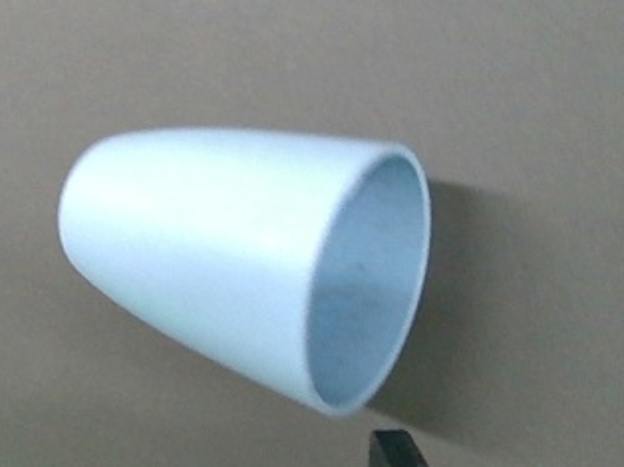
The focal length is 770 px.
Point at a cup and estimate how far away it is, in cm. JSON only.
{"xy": [271, 249], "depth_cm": 19.8}
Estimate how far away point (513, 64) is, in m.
0.233
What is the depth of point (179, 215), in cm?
22.2
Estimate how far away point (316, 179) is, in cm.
20.2
